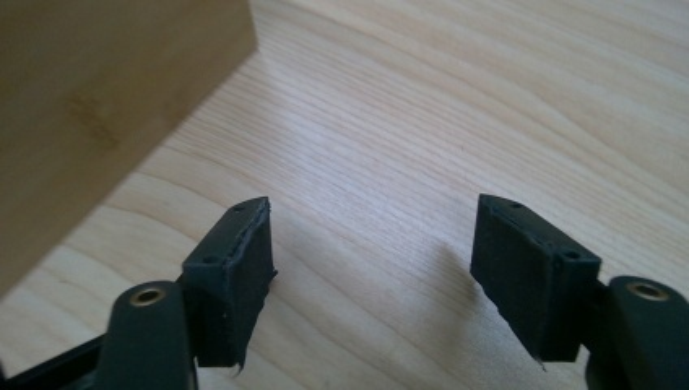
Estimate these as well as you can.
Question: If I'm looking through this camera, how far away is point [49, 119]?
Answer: Around 89 millimeters

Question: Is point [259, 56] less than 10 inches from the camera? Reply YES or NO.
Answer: YES

